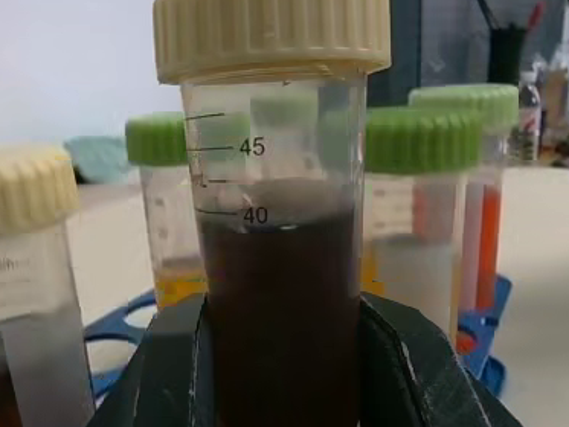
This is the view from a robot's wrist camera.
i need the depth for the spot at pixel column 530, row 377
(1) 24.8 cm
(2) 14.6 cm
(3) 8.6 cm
(1)

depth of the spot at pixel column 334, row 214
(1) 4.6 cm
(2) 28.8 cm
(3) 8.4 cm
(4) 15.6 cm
(3)

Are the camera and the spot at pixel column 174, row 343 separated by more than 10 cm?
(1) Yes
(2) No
(2)

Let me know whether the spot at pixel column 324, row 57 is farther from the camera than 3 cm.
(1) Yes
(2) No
(1)

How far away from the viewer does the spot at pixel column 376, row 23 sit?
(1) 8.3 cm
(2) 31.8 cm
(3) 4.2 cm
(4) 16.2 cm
(1)

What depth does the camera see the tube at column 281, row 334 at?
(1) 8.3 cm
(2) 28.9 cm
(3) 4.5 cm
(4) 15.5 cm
(1)

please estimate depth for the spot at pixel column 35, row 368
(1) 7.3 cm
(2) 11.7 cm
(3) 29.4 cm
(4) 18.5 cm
(2)

